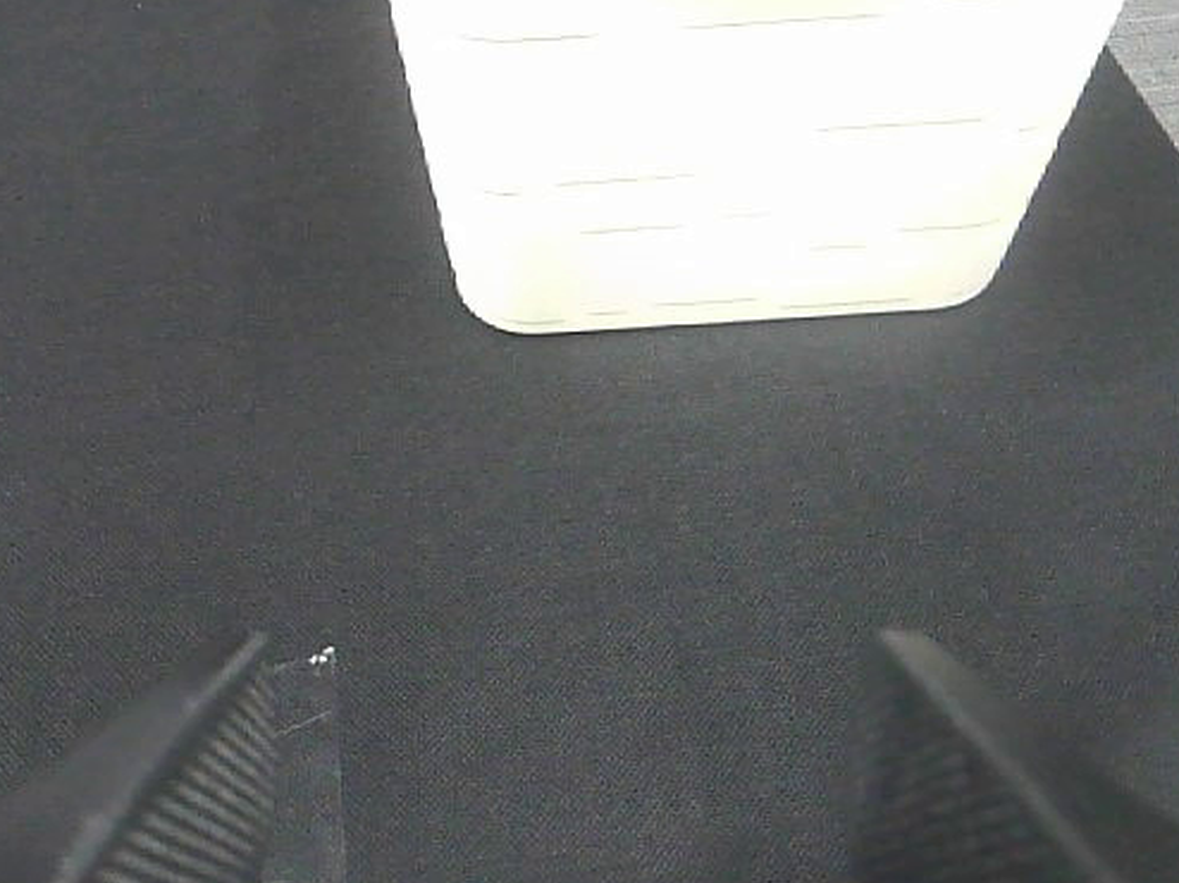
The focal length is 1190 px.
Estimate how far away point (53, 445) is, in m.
0.431
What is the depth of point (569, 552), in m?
0.399
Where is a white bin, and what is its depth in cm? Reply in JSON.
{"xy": [707, 139], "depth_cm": 38.1}
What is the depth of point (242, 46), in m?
0.578
